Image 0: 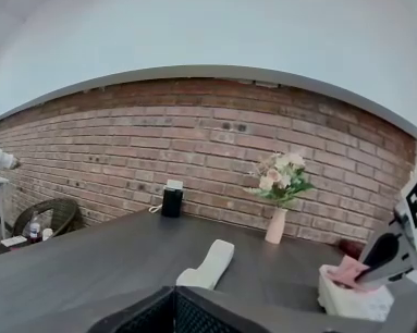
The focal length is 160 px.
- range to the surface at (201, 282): 7.2 inches.
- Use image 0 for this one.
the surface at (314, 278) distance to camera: 13.0 inches.
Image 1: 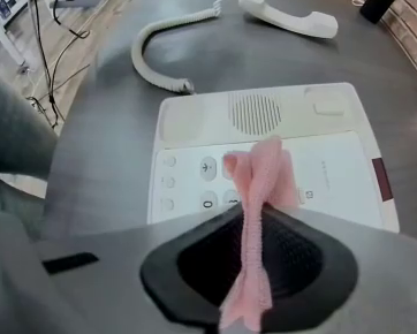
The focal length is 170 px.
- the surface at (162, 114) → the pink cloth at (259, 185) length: 4.7 inches.
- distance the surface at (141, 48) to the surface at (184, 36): 2.9 inches.
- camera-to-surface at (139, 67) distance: 7.9 inches.
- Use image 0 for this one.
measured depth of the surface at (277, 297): 9.3 inches.
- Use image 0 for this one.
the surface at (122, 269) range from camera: 8.7 inches.
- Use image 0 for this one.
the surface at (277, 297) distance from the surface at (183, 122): 30.5 inches.
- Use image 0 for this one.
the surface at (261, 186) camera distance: 20.3 inches.
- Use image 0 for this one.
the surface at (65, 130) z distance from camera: 36.1 inches.
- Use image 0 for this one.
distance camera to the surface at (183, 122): 32.1 inches.
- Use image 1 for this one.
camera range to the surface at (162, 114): 6.8 inches.
